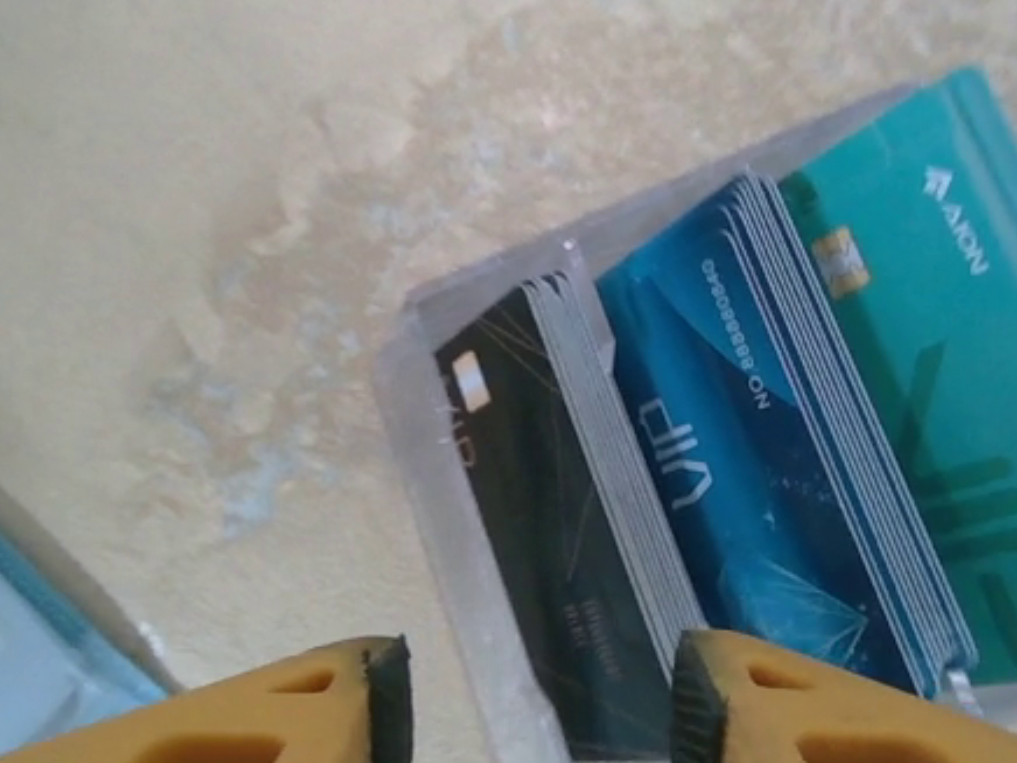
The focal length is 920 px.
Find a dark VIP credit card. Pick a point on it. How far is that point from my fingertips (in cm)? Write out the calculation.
Where the fingertips would meet: at (542, 675), depth ≈ 9.4 cm
Dark VIP credit card: at (584, 631), depth ≈ 16.2 cm
Ahead = object depth - fingertip depth = 16.2 - 9.4 = 6.8 cm
Right of the fingertips ≈ 0.8 cm
Down from the fingertips ≈ 1.7 cm
Straight-line distance = √(ahead² + right² + down²) = √(6.8² + 0.8² + 1.7²) = 7.1 cm
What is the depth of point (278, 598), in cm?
21.0
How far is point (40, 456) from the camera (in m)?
0.22
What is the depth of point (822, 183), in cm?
16.3
